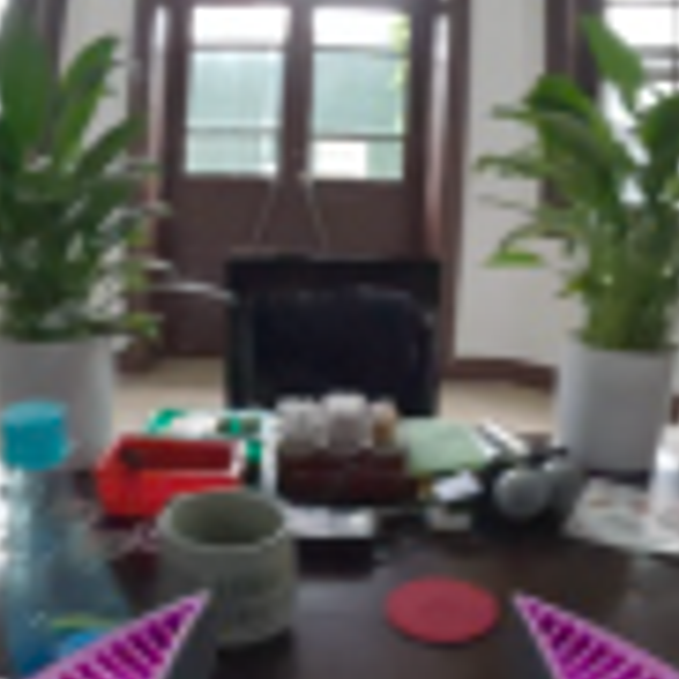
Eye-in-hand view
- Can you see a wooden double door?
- yep
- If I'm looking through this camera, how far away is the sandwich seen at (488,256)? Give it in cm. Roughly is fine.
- sandwich not found
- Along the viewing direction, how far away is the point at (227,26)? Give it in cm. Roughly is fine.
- 406 cm
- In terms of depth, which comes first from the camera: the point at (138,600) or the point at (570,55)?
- the point at (138,600)
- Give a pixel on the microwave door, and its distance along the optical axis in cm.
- no microwave door in view
